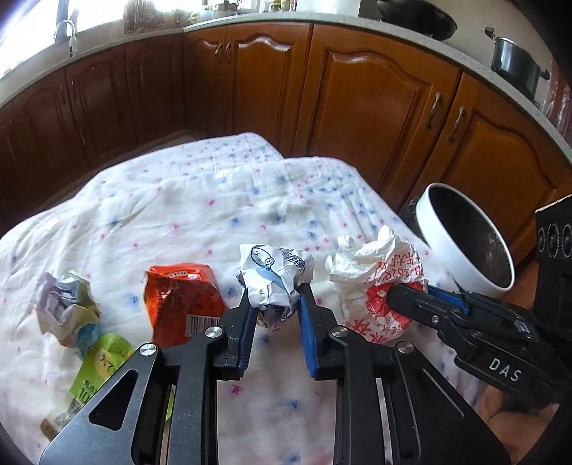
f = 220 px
Query: Which is closer to where the photo was taken from, the orange packet at pixel <182, 300> or point <210, 263>?
Result: orange packet at pixel <182, 300>
Query: Which is closer to where the photo was taken from, the crumpled blue-and-white wrapper at pixel <274, 274> or point <347, 68>?
Result: crumpled blue-and-white wrapper at pixel <274, 274>
Query: Which is closer to where the photo was taken from, the dotted white cloth at pixel <200, 200> or point <126, 145>?
Result: dotted white cloth at pixel <200, 200>
Query: Which is closer to where the photo was taken from, point <347, 225> or point <292, 351>?
Result: point <292, 351>
Query: I'm wondering how far the dotted white cloth at pixel <200, 200> is from the crumpled blue-and-white wrapper at pixel <274, 274>. In centimetres, please.
Result: 15
Query: depth of point <450, 279>
In centimetres, please.
Result: 18
Query: Let me check the distance from point <330, 226> to the orange packet at pixel <182, 300>. In centimetres, please.
Result: 16
